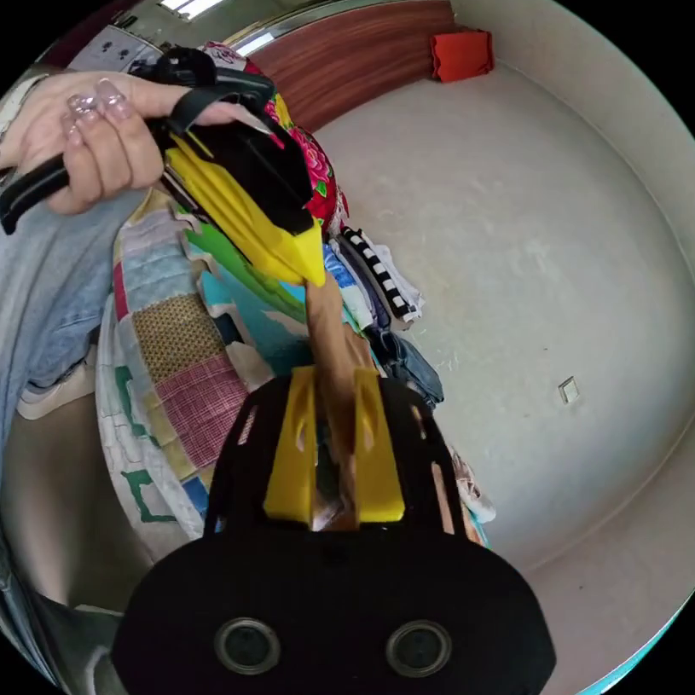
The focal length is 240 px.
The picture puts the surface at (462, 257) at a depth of 1.36 m.
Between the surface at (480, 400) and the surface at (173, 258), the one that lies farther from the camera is the surface at (480, 400).
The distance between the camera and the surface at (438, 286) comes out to 1.40 m.
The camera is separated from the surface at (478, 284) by 1.33 m.
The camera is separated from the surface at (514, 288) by 1.26 m.
